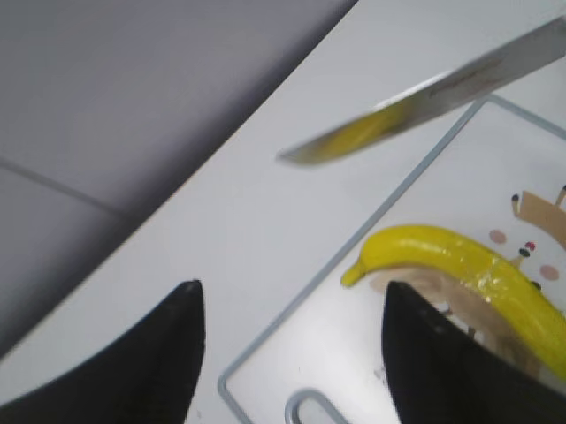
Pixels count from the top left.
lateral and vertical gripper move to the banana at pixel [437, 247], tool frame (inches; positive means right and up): 4.4, -3.1
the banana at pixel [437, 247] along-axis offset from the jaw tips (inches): 7.9
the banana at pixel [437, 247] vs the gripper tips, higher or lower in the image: higher
